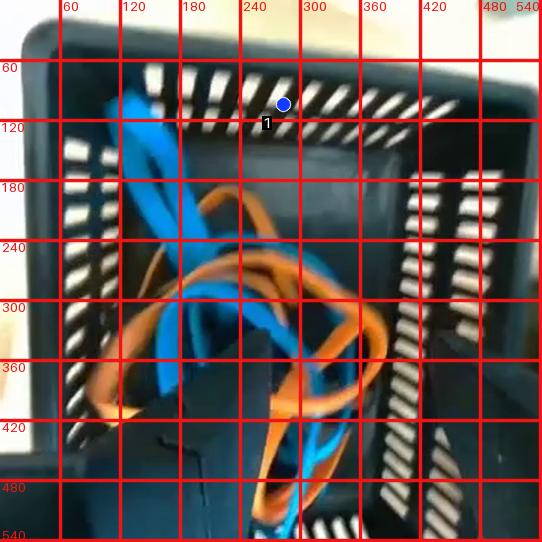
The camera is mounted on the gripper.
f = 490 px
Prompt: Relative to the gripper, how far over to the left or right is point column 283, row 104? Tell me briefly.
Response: 1.8 cm to the left, roughly.

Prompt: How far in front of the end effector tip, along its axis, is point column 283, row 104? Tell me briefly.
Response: 3.3 cm forward.

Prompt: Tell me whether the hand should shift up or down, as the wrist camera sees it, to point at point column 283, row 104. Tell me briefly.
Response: Up, as the camera sees it.

